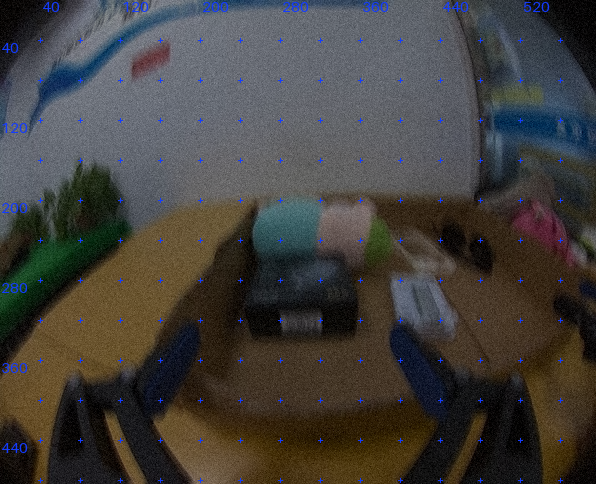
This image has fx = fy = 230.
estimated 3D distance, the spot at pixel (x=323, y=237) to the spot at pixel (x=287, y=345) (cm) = 12.8
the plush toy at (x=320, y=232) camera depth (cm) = 26.3
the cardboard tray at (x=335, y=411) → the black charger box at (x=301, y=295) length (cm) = 11.5
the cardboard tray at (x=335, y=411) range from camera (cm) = 8.5
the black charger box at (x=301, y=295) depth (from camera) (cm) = 19.4
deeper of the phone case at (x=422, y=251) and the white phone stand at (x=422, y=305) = phone case
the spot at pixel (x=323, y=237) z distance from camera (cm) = 26.3
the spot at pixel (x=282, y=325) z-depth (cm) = 19.4
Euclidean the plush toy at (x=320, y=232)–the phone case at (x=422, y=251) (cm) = 21.1
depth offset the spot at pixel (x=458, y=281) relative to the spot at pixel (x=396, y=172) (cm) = -52.5
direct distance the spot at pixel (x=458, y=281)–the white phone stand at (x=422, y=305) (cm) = 12.1
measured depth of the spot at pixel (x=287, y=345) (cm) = 20.1
